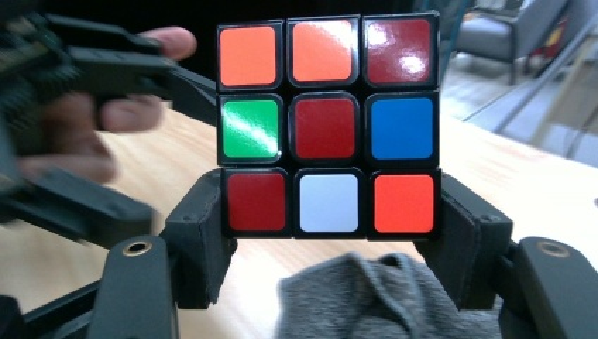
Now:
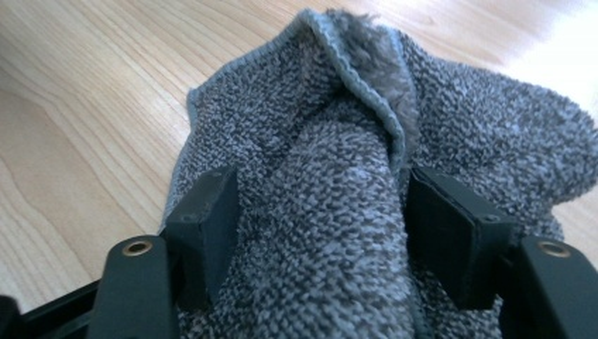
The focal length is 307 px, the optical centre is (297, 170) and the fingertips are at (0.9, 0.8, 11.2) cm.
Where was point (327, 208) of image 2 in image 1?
out of view
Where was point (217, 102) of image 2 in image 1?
[303, 292]
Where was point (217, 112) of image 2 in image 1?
[303, 299]
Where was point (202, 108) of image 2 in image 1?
[291, 293]
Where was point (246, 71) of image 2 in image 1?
[321, 273]
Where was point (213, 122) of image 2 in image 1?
[301, 305]
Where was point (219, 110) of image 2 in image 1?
[304, 298]
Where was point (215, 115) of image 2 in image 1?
[302, 300]
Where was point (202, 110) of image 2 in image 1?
[291, 295]
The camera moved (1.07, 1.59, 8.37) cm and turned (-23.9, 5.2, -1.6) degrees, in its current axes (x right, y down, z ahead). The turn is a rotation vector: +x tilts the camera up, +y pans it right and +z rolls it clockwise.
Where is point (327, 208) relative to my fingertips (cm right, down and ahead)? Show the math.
In image 1: out of view, so can't triangulate
Depth ≈ 6.7 cm
Right of the camera = (x - centre x) · depth / focal length = (327 - 297) · 6.7 / 307 = 0.7 cm
Down from the camera = (y - centre y) · depth / focal length = (208 - 170) · 6.7 / 307 = 0.8 cm
From the fingertips = (right, down, depth) - fingertips = (0.7, 0.8, 6.7) - (0.9, 0.8, 11.2) = (-0.2, 0.0, -4.5) cm
Is that point where the fingertips would close? maybe
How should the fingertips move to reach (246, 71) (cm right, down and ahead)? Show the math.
In image 1: (321, 273)
Lens distortion: small
With the camera's turn undone = (321, 273) rotated by (23.9, -5.2, 1.6) degrees = (291, 141)
Disparity in y = 141 - 71 = 70 px
Pixels from centre = 141 - 170 = -29 px
Depth = (focal length · move down - pixels from centre · move ahead) / disparity = (307 · 1.59 - (-29) · 8.37) / 70 = (488.13 - (-242.73)) / 70 = 730.86 / 70 = 10.4 cm
Right of the camera = (x - centre x) · depth / focal length = (246 - 297) · 10.4 / 307 = -1.7 cm
Down from the camera = (y - centre y) · depth / focal length = (71 - 170) · 10.4 / 307 = -3.4 cm
From the fingertips = (right, down, depth) - fingertips = (-1.7, -3.4, 10.4) - (0.9, 0.8, 11.2) = (-2.6, -4.2, -0.8) cm
Is that point where the fingertips would close? no
